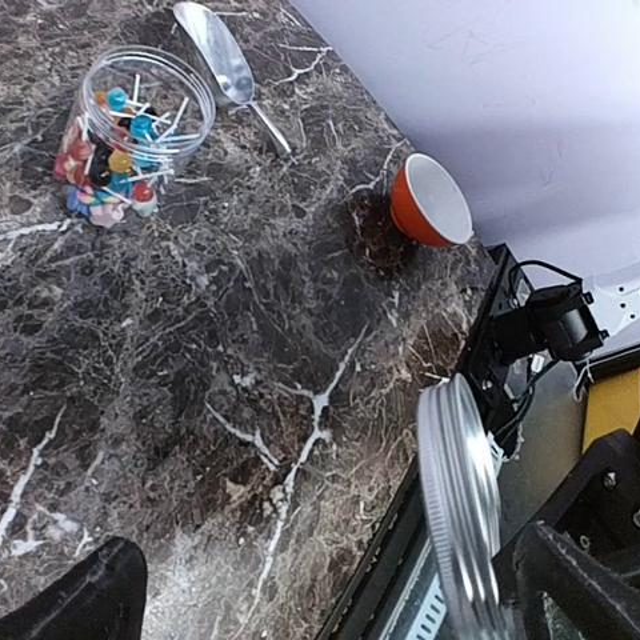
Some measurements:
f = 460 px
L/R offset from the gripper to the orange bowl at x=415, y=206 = Right by 92mm.
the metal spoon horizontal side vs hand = Left.
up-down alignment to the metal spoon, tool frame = Up by 185mm.
